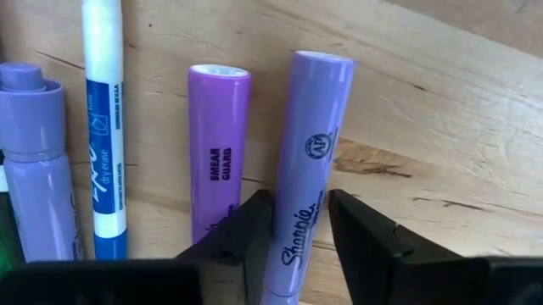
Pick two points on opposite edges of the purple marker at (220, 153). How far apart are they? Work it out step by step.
True size ≈ 1.6 cm
Endpoints: (190, 153), (243, 153)
Apparent size = 243 − 190 = 53 px
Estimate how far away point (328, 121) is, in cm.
8.0
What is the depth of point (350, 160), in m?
0.097
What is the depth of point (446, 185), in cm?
10.3
